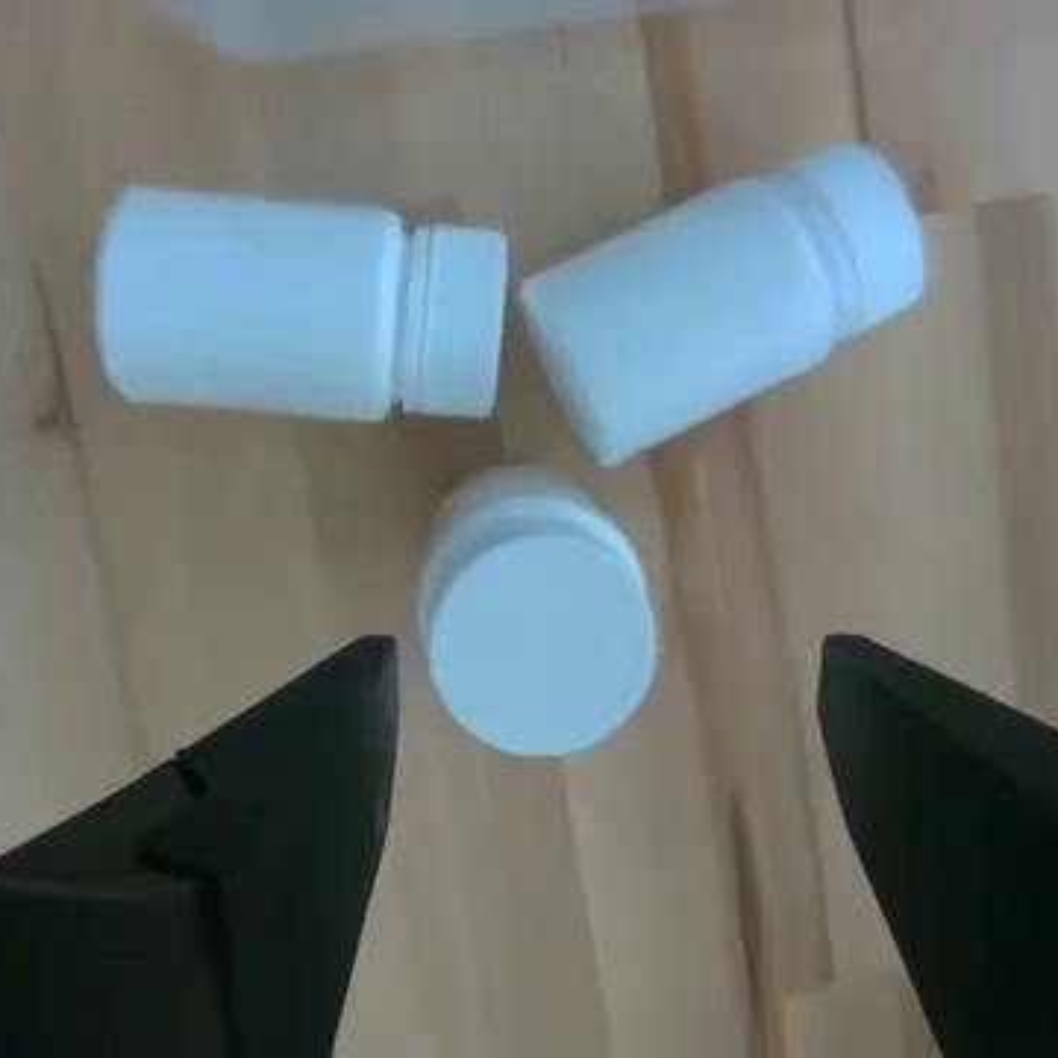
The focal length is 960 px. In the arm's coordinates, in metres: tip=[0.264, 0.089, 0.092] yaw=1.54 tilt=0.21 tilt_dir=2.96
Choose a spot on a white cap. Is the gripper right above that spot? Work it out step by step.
White cap: pixel (536, 598)
Spot straight below the gripper: (602, 606)
Gap right in the picture ~ -0.010 m
Gap up in the picture ~ 0.002 m
Picture right, in the arm's axes = (cos(yaw), sin(yaw)) = (cos(1.54), sin(1.54)) = (0.031, 1.000)
Picture up, in the arm's axes = (-sin(yaw), cos(yaw)) = (-1.000, 0.031)
Move = gap right * picture right + gap up * picture up = -0.010 * (0.031, 1.000) + 0.002 * (-1.000, 0.031) = (-0.002, -0.010) m
Target = tip + move = (0.264, 0.089) + (-0.002, -0.010) = (0.262, 0.079) m
Distance to move = sqrt((-0.002)**2 + (-0.010)**2) = 0.010 m
Lined up (within 0.02 m)? 0.010 < 0.02, so yes
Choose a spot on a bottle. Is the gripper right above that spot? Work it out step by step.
Bottle: pixel (712, 298)
Spot straight below the gripper: (602, 606)
Gap right in the picture ~ 0.023 m
Gap up in the picture ~ 0.049 m
Picture right, in the arm's axes = (cos(yaw), sin(yaw)) = (cos(1.54), sin(1.54)) = (0.031, 1.000)
Picture up, in the arm's axes = (-sin(yaw), cos(yaw)) = (-1.000, 0.031)
Move = gap right * picture right + gap up * picture up = 0.023 * (0.031, 1.000) + 0.049 * (-1.000, 0.031) = (-0.048, 0.025) m
Target = tip + move = (0.264, 0.089) + (-0.048, 0.025) = (0.216, 0.114) m
Distance to move = sqrt((-0.048)**2 + 0.025**2) = 0.054 m
Lined up (within 0.02 m)? 0.054 >= 0.02, so no
